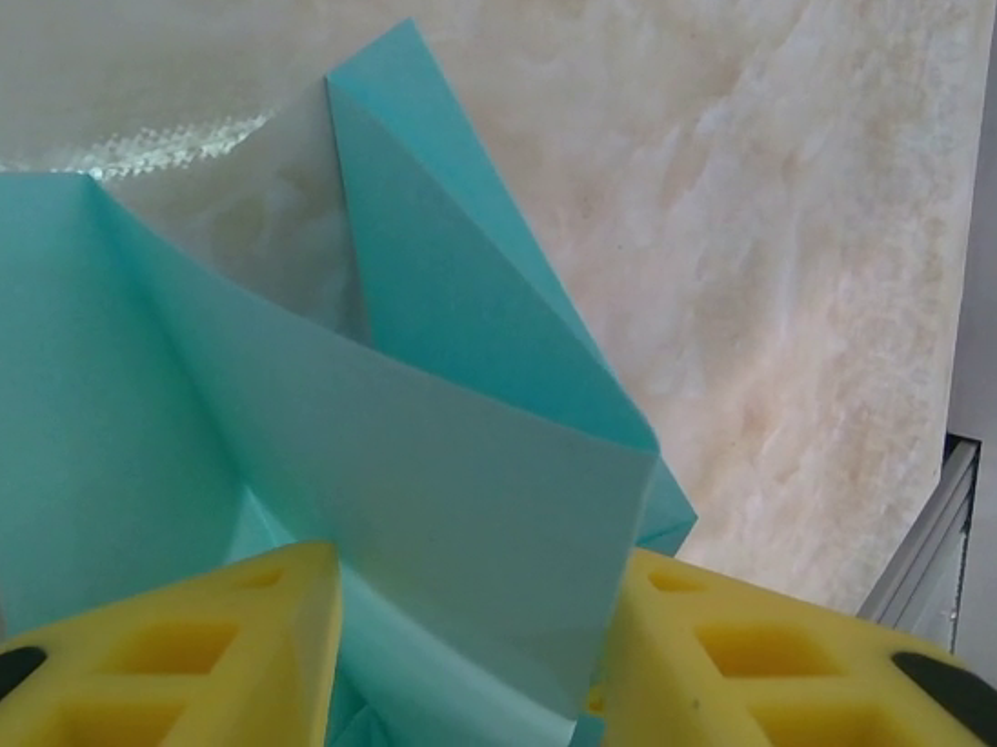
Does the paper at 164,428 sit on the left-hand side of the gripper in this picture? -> yes
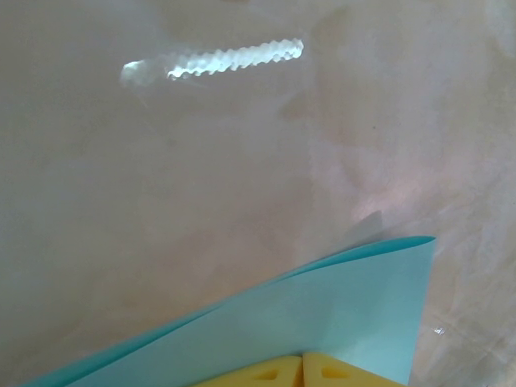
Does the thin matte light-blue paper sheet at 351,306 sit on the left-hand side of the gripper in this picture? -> no
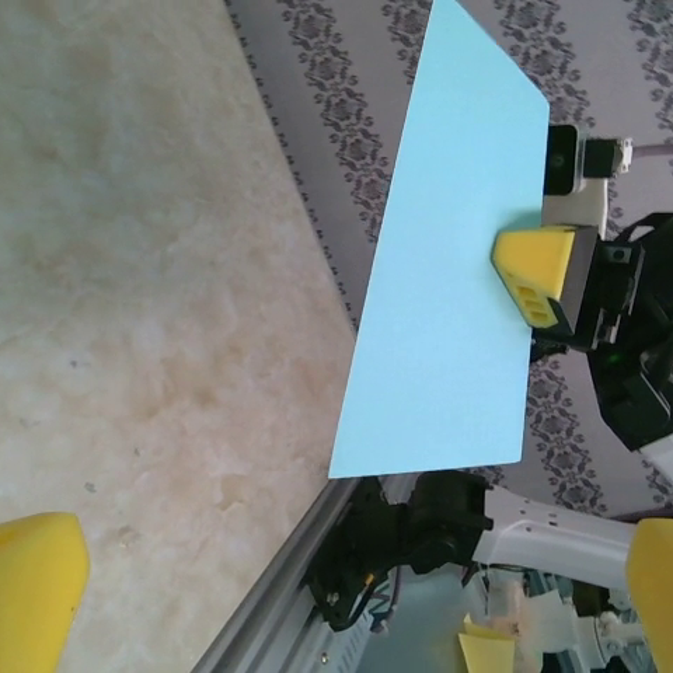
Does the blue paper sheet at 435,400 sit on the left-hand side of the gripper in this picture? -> no
